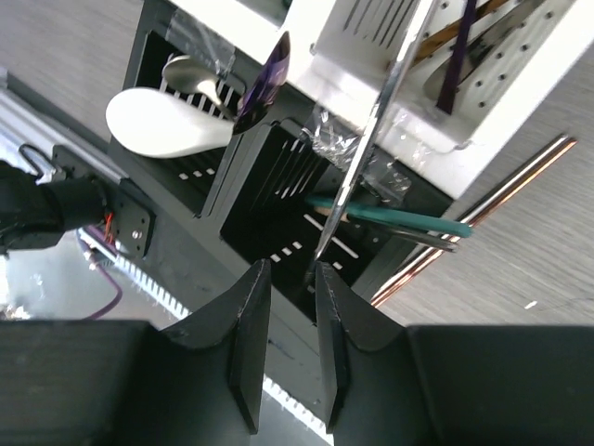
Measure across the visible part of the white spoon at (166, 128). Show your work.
True span ≈ 3.7 cm
Edge pixels: (157, 157), (177, 99)
Apparent span = sqrt((177 - 157)^2 + (157 - 99)^2) = 61 px
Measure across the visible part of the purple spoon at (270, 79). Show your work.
True span ≈ 3.4 cm
Edge pixels: (237, 133), (290, 48)
Apparent span = sqrt((290 - 237)^2 + (133 - 48)^2) = 100 px
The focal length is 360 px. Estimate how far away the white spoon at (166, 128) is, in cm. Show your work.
Depth = focal length * true span / apparent span = 360 * 3.7 / 61 = 21.8 cm
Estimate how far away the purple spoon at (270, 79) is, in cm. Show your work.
Depth = focal length * true span / apparent span = 360 * 3.4 / 100 = 12.2 cm
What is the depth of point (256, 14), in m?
0.161
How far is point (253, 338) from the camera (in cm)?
9.4
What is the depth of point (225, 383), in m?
0.060
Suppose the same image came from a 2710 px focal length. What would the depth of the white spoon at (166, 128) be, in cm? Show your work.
Depth = focal length * true span / apparent span = 2710 * 3.7 / 61 = 164.4 cm
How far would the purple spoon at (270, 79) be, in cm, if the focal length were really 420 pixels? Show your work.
Depth = focal length * true span / apparent span = 420 * 3.4 / 100 = 14.3 cm
